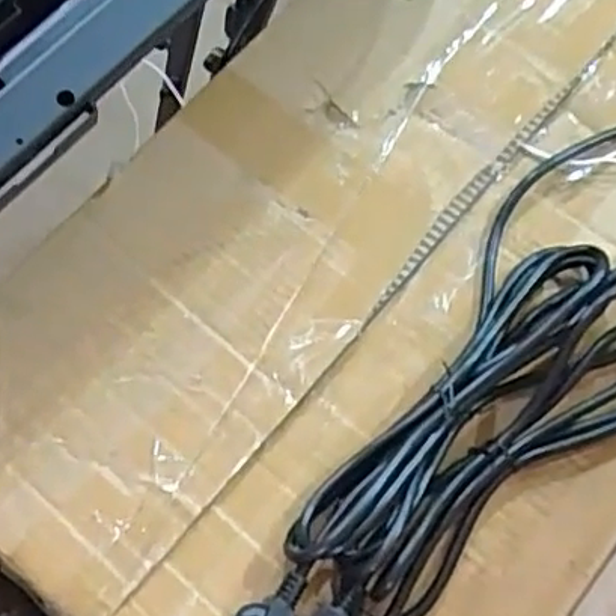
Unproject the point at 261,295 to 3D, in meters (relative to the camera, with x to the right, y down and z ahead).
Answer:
(-0.028, -0.007, 0.498)

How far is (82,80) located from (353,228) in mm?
188

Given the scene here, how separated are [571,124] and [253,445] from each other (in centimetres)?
27.9

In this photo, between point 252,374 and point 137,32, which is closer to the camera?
point 137,32

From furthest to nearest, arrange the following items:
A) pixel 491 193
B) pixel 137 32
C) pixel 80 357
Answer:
pixel 491 193
pixel 80 357
pixel 137 32

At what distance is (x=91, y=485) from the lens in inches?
17.78

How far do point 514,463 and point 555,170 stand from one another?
0.597 feet

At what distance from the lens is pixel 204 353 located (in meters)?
0.482

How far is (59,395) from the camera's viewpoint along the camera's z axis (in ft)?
1.523

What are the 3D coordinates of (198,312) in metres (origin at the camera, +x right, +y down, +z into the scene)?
(-0.064, 0.002, 0.489)

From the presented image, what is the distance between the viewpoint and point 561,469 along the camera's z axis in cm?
48.2

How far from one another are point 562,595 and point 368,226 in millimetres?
221

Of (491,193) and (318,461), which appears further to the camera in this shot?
(491,193)

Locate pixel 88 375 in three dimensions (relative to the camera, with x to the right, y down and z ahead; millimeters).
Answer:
(-122, 37, 469)

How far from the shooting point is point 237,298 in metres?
0.495

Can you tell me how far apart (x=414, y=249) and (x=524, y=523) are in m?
0.160

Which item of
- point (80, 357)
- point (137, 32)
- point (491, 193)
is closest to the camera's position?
point (137, 32)

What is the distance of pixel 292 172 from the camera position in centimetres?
52.3

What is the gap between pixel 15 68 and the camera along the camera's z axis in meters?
0.395

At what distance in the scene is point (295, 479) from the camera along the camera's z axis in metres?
0.474

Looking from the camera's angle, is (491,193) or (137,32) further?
(491,193)

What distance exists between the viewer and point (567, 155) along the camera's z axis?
541 mm

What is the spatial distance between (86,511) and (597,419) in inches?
10.87
